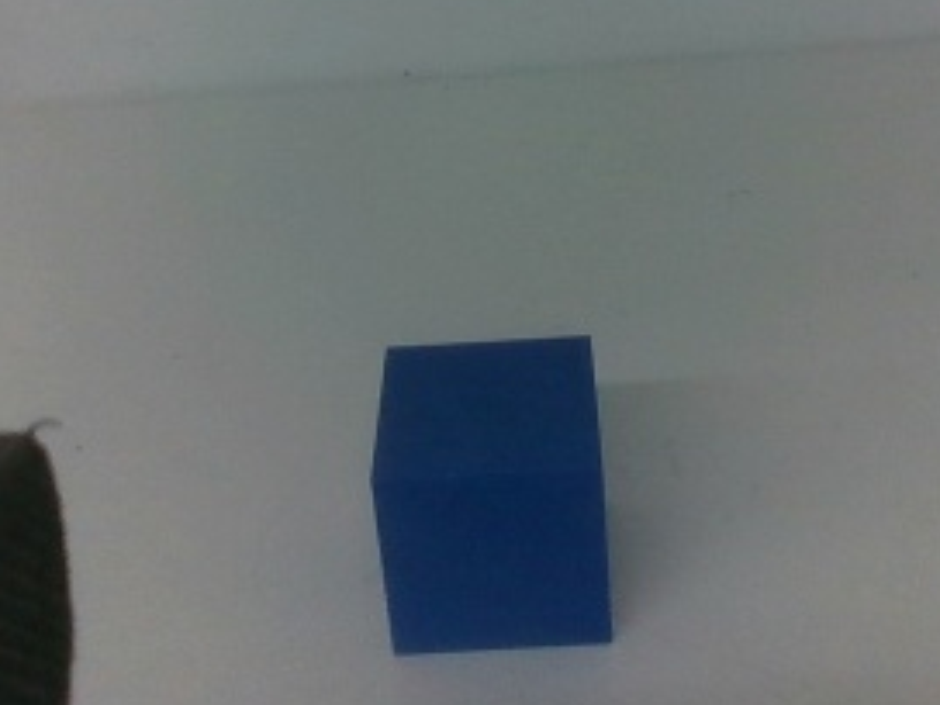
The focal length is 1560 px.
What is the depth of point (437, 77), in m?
0.636
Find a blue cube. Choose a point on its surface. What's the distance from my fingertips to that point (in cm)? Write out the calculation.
Where the fingertips would meet: pixel (538, 539), depth: about 11.9 cm
Blue cube: pixel (495, 495), depth: about 33.8 cm
Forward = object depth - fingertip depth = 33.8 - 11.9 = 21.9 cm
Right of the fingertips: about -0.2 cm
Down from the fingertips: about 4.7 cm
Total distance = sqrt(forward^2 + right^2 + down^2) = sqrt(21.9^2 + (-0.2)^2 + 4.7^2) = 22.4 cm
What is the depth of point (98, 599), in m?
0.383
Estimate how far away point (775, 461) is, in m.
0.410
